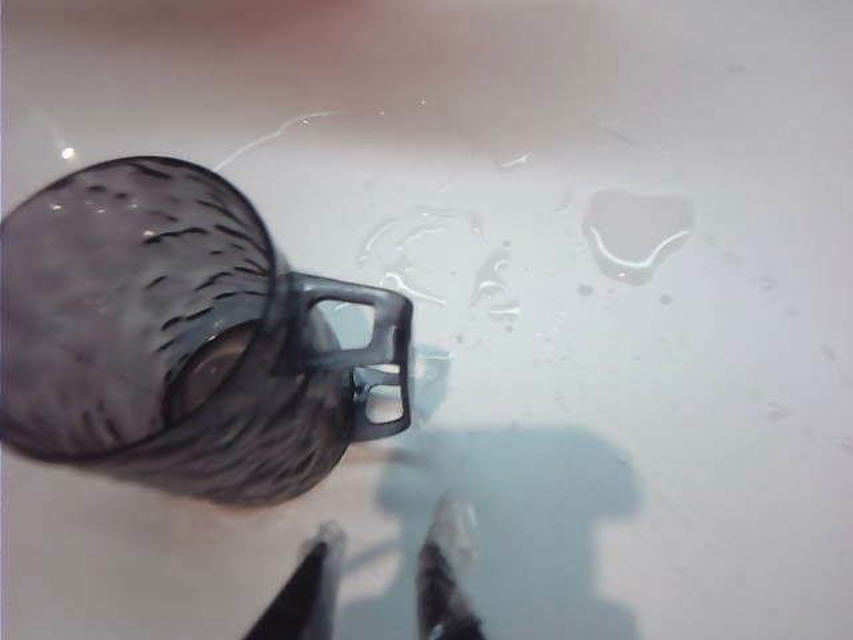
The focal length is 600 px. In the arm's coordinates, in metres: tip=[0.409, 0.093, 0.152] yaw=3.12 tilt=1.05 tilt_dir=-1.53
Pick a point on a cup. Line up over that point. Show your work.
Cup: at (145, 334)
Spot straight below the gripper: (445, 603)
Offset right in the image ≈ -0.091 m
Offset up in the image ≈ 0.072 m
Image right, in the arm's axes = (cos(yaw), sin(yaw)) = (cos(3.12), sin(3.12)) = (-1.000, 0.022)
Image up, in the arm's axes = (-sin(yaw), cos(yaw)) = (-0.022, -1.000)
Move = offset right × image right + offset up × image up = -0.091 × (-1.000, 0.022) + 0.072 × (-0.022, -1.000) = (0.089, -0.074) m
Target = tip + move = (0.409, 0.093) + (0.089, -0.074) = (0.498, 0.019) m
Distance to move = √(0.089² + (-0.074)²) = 0.116 m
Already lined up (within 0.02 m)? 0.116 ≥ 0.02, so no
